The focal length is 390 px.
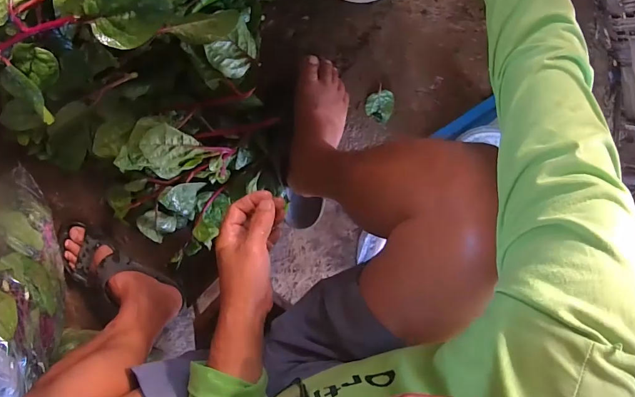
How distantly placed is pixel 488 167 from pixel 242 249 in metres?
0.26

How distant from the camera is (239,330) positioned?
1.285 ft

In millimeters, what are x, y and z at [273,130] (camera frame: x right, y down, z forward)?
(-74, -114, 644)

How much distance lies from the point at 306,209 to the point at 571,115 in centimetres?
54.4

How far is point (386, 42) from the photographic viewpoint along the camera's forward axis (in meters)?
0.72

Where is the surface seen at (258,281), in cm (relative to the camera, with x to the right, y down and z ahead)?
(-6.3, 9.2, 41.2)

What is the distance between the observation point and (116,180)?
59.9 centimetres

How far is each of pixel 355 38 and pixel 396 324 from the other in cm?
52.9

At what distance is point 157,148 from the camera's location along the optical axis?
0.56 metres

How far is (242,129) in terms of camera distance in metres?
0.62

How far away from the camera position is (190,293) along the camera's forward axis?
0.74m

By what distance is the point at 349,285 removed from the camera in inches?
17.94

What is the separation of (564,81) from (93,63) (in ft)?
1.70

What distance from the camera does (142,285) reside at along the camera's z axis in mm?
625

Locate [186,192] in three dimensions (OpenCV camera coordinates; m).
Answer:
(-0.228, -0.007, 0.651)

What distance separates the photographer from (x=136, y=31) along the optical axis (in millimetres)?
369
